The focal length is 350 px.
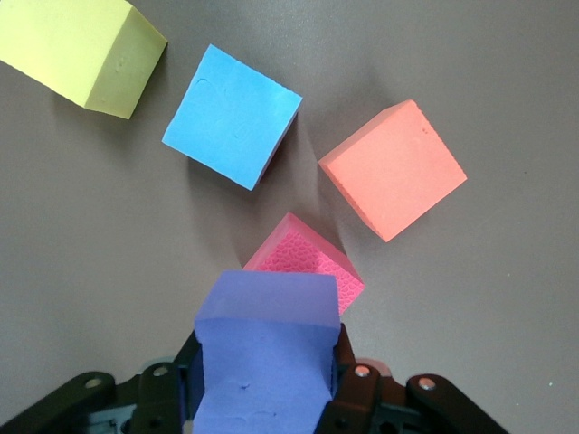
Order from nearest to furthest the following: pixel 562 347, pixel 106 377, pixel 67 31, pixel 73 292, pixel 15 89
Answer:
1. pixel 106 377
2. pixel 67 31
3. pixel 15 89
4. pixel 73 292
5. pixel 562 347

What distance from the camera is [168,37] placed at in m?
0.245

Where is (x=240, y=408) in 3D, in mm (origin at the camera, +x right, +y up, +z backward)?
(-21, -77, -143)

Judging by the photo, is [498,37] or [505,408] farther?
[505,408]

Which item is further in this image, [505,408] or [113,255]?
[505,408]

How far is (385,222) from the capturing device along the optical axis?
21.1 centimetres

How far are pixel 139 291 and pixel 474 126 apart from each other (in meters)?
0.288

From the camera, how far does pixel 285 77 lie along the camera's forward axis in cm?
25.2

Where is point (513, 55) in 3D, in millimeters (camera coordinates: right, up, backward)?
(161, 120, -253)

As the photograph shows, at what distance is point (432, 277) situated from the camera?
0.282m

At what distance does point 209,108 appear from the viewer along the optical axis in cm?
19.7

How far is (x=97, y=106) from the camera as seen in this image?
0.207m

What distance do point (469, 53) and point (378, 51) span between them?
0.220 ft

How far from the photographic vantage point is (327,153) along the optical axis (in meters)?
0.263

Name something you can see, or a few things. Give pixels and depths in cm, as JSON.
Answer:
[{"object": "purple block", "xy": [265, 352], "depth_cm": 13.7}]

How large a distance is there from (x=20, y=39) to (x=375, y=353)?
0.318 metres

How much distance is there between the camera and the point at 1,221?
264 millimetres

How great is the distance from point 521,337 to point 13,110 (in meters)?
0.435
